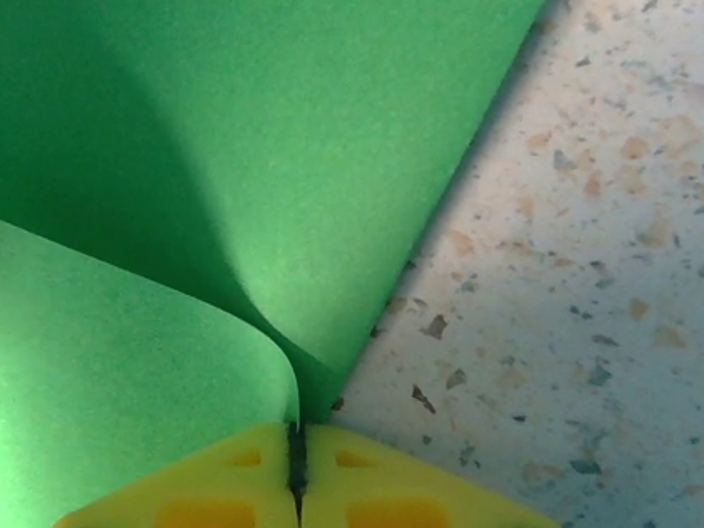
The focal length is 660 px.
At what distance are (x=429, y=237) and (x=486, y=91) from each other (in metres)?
0.019

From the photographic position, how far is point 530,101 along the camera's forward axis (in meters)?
0.078

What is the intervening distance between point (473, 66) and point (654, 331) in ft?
0.122

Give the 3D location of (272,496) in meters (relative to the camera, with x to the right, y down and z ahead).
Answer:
(-0.009, 0.025, 0.072)

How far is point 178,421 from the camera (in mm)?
96

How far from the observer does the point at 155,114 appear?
90 millimetres

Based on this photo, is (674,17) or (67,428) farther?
(67,428)

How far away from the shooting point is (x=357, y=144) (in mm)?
83

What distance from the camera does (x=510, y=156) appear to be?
80 mm

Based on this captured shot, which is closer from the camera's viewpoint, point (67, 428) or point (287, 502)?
point (287, 502)

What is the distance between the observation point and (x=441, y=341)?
0.087m

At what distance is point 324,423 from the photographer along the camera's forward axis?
0.307 ft

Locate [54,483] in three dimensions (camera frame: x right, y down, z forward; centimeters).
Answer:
(-4.8, 3.5, 10.4)

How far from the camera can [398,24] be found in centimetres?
7.9

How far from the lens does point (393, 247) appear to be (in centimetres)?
8.5

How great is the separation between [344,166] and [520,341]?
0.101 ft

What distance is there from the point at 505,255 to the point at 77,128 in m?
0.063

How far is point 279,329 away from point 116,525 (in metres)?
0.034

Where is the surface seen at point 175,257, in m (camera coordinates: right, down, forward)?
(-0.026, -0.001, 0.093)

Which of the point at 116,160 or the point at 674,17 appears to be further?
the point at 116,160
